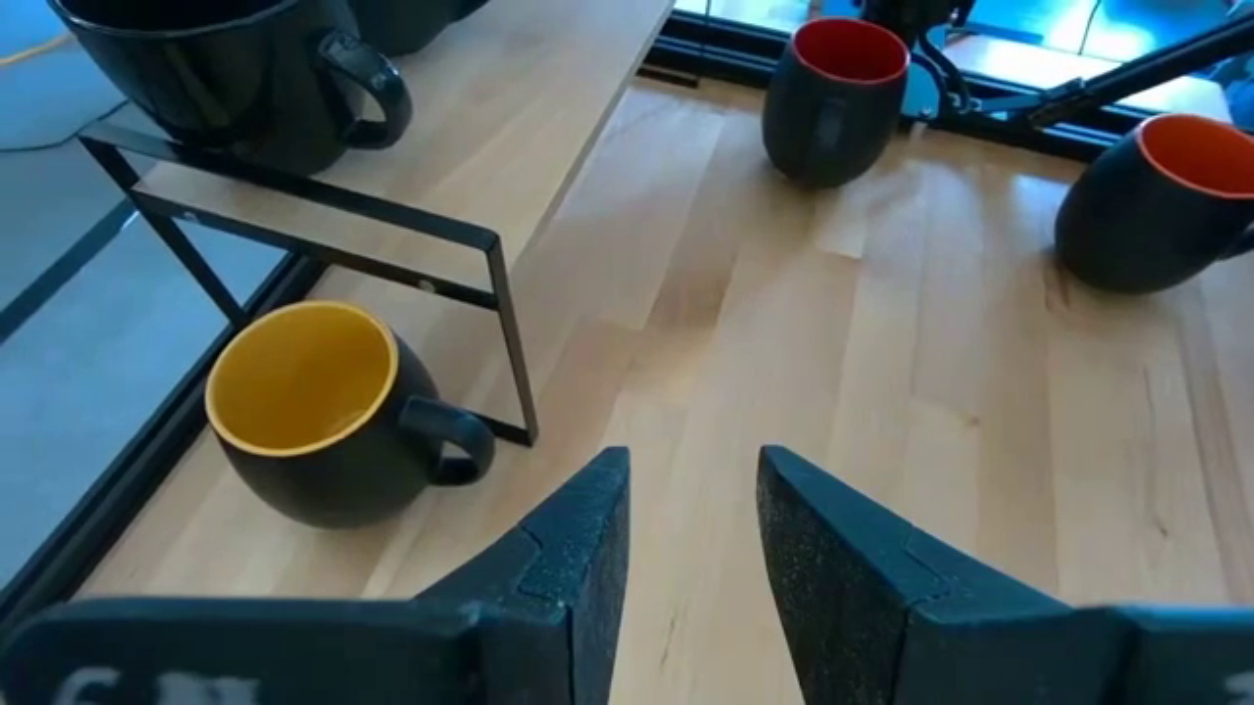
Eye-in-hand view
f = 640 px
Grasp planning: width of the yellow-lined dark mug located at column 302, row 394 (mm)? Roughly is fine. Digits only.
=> 119
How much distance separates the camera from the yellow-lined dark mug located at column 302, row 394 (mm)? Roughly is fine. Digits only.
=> 339
